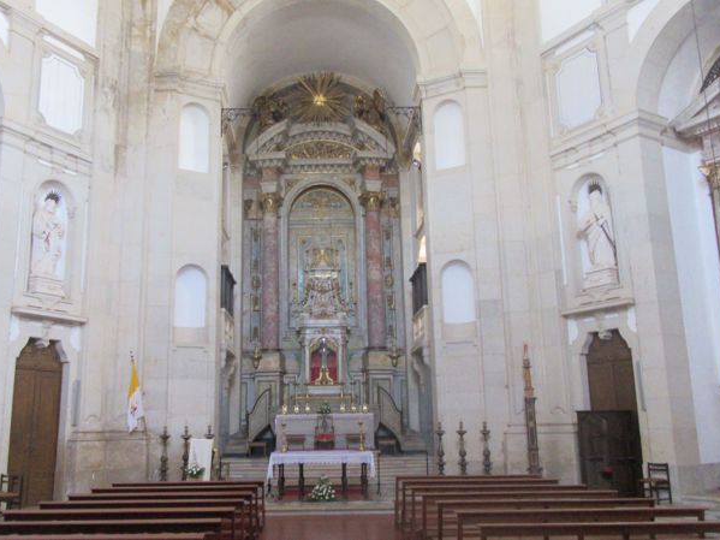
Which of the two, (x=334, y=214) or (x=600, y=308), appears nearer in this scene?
(x=600, y=308)

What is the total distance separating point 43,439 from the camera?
44.0 feet

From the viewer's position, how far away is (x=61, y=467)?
531 inches

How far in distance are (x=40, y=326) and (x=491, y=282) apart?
906cm

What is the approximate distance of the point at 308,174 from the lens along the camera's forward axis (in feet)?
85.1

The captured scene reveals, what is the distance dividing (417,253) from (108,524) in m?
17.9

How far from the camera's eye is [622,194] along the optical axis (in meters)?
14.0

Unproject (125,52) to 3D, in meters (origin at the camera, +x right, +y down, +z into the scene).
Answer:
(-5.23, -4.86, 16.08)

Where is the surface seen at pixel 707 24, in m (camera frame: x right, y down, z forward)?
(6.58, -4.65, 14.11)

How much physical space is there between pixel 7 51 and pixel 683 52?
12.9m

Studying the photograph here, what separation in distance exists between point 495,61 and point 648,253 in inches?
231

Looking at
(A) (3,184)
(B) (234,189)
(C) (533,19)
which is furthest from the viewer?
(B) (234,189)

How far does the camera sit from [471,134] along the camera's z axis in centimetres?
1638

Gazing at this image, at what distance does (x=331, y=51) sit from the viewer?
22.7 m

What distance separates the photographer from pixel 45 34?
14.3 meters

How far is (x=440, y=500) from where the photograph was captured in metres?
7.58

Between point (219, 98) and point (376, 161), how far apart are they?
363 inches

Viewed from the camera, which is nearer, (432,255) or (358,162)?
(432,255)

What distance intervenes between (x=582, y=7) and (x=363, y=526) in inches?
445

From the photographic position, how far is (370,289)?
81.0 ft

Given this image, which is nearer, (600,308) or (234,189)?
(600,308)

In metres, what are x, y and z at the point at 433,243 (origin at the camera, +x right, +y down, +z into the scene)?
(1.63, -0.59, 16.35)

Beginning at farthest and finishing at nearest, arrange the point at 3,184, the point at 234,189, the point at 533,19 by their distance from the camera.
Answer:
the point at 234,189, the point at 533,19, the point at 3,184
